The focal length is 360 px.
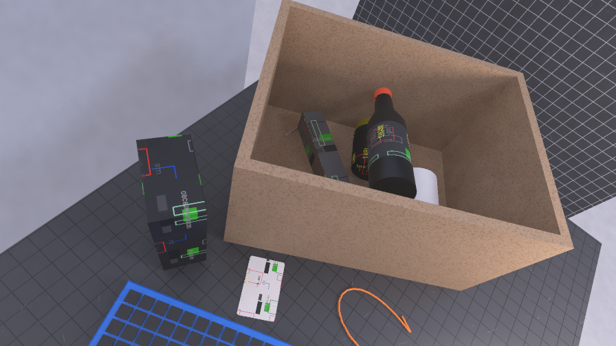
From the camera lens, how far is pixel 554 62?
0.738 meters

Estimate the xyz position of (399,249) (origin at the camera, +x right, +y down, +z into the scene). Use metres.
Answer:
(0.124, 0.104, 0.483)

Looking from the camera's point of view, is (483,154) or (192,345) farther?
(483,154)

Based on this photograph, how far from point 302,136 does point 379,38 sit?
0.715ft

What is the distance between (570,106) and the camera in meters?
0.769

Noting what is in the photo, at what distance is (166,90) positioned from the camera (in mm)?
875

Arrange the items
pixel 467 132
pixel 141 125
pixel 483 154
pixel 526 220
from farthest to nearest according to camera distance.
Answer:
pixel 141 125
pixel 467 132
pixel 483 154
pixel 526 220

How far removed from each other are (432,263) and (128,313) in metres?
0.413

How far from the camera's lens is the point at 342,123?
715mm

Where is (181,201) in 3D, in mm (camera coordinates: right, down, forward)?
(-132, 30, 373)

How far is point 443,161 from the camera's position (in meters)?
0.728

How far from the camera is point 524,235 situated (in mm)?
407

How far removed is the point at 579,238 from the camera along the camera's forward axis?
724 mm

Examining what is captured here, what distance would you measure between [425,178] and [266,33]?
144.0 cm

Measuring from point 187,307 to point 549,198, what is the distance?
1.597 ft

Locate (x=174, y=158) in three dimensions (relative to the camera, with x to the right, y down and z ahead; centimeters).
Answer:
(-14.9, -1.6, 39.6)

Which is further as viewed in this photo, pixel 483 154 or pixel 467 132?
pixel 467 132

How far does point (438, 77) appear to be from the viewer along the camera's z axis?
58.9cm

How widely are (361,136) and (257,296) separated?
0.320 metres

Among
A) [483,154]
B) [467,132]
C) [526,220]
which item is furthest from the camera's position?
[467,132]

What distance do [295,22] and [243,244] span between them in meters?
0.346

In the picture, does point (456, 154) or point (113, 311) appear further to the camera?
point (456, 154)

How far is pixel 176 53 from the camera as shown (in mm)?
814
